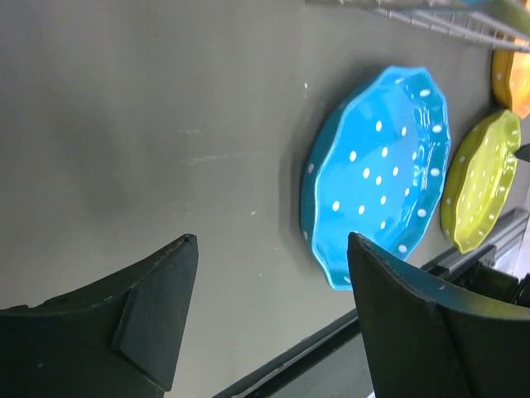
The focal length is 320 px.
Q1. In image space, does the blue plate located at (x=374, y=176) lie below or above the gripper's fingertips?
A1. above

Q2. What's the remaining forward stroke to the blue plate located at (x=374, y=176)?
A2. approximately 4.6 in

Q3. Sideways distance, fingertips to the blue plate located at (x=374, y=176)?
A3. right: 3.5 in

